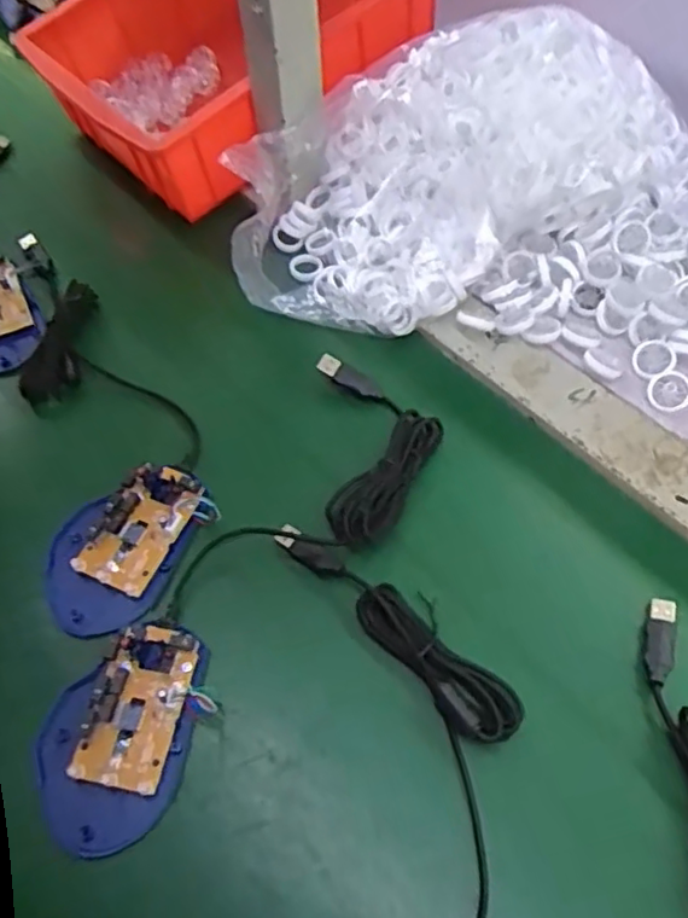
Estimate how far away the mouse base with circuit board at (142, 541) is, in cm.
41.8
